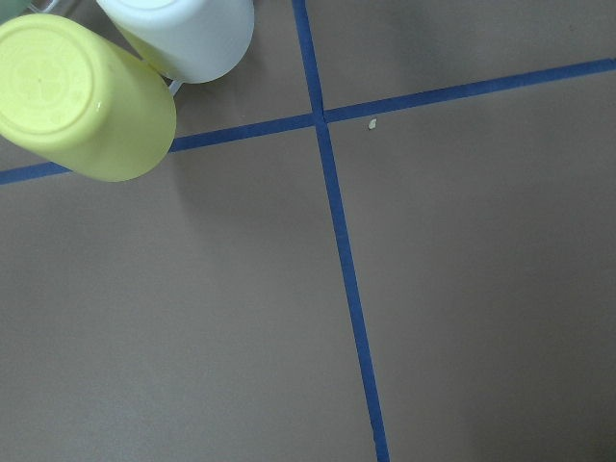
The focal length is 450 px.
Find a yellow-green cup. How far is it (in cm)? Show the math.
Pixel: (84, 105)
Opposite edges: (50, 160), (106, 40)
Span in the image = √((106 - 50)² + (160 - 40)²) = 132 px
Actual span ≈ 5.9 cm
Distance = focal length × actual span / span in the image = 450 × 5.9 / 132 = 20.1 cm
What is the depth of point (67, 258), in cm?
34.7
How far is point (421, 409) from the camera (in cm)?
36.3
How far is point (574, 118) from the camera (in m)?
0.351
